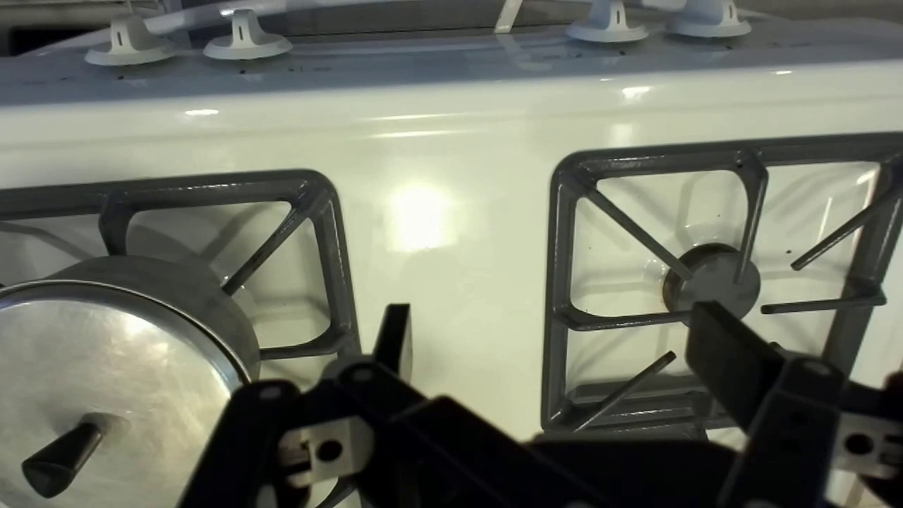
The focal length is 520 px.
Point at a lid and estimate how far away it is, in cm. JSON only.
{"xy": [114, 371], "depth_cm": 26.0}
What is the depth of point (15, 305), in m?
0.244
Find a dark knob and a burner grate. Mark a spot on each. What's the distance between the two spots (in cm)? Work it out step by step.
Dark knob: pixel (51, 468), depth ≈ 24.3 cm
Burner grate: pixel (672, 408), depth ≈ 43.5 cm
Gap across the image ≈ 37.3 cm
Depth gap = 43.5 - 24.3 = 19.2 cm
Distance = √(gap across the image² + depth gap²) = √(37.3² + 19.2²) = 42.0 cm
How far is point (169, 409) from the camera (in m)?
0.270
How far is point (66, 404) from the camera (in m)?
0.263
